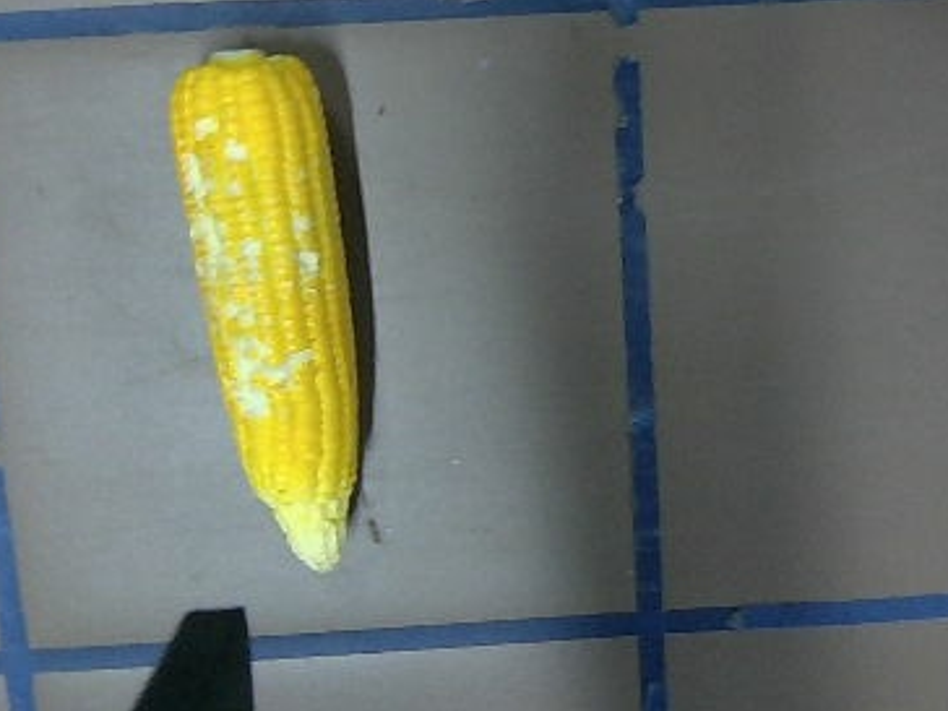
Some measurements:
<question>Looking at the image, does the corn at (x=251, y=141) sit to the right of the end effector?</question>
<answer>no</answer>
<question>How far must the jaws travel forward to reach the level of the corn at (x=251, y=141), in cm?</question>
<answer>about 22.4 centimetres</answer>
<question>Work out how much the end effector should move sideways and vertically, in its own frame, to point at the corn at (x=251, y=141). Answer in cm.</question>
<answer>9.5 centimetres to the left, 5.2 centimetres up</answer>
